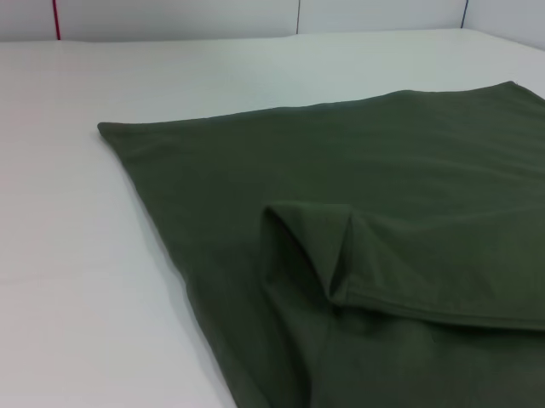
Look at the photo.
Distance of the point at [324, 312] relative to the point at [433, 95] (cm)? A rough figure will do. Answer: 45 centimeters
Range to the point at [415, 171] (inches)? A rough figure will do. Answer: 18 inches
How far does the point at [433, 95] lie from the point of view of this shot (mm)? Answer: 638 millimeters
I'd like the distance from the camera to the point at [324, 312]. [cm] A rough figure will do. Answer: 27 centimeters
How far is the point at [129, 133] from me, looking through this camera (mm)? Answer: 484 millimeters
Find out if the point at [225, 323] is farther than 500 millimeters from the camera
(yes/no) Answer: no
